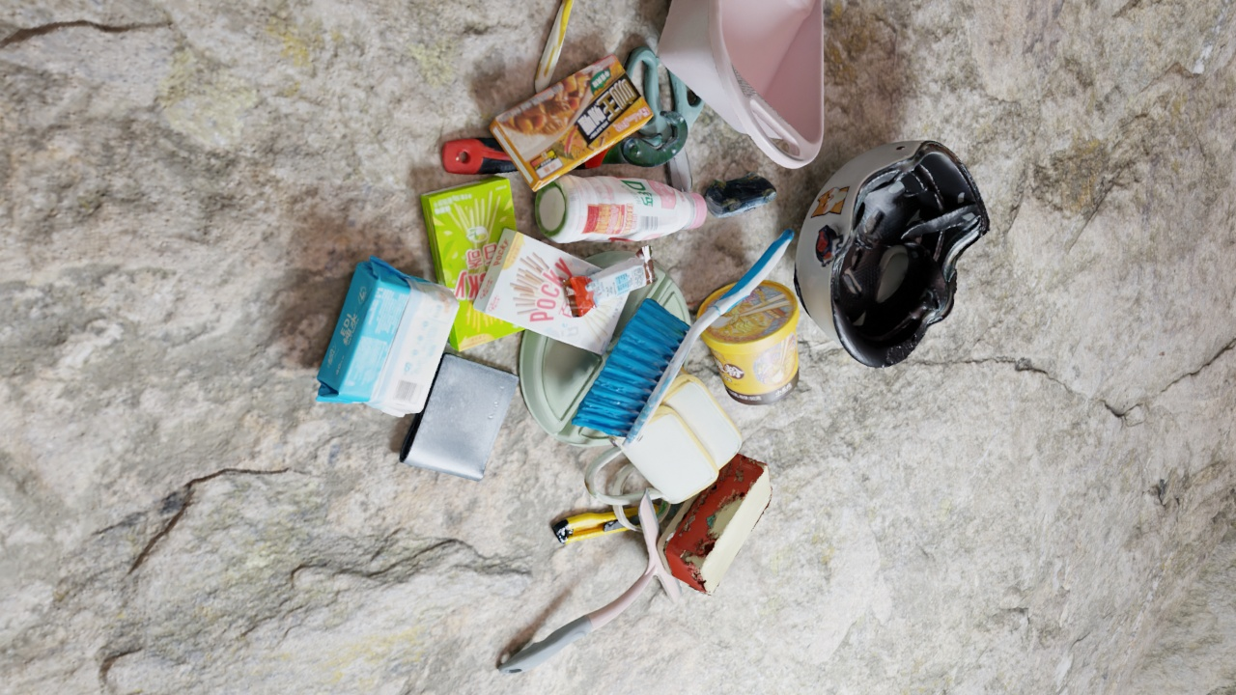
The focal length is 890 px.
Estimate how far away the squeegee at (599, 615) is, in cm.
105.2
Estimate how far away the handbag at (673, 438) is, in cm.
101.8
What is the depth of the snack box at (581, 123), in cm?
86.1
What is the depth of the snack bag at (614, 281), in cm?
89.5
